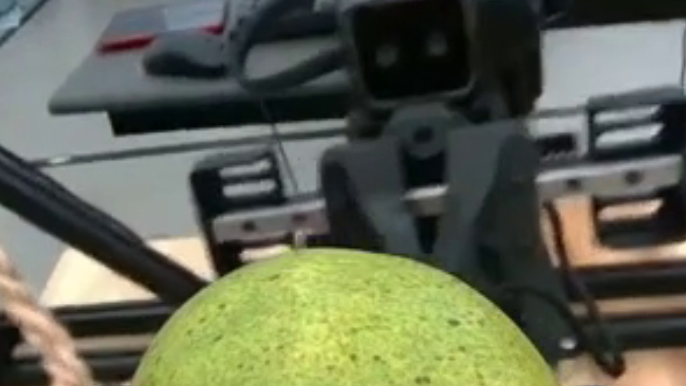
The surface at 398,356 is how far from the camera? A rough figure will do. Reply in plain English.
4 in from the camera.
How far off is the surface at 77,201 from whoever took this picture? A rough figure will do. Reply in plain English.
19 in.
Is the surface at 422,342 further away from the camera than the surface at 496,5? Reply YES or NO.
NO.
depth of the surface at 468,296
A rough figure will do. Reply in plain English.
Somewhere near 4 in.
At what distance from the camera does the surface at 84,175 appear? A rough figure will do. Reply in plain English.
Looks like 97 in.
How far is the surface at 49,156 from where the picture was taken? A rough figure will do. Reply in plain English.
It's roughly 102 in from the lens.
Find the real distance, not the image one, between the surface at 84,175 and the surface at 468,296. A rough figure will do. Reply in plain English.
My estimate is 99 in.
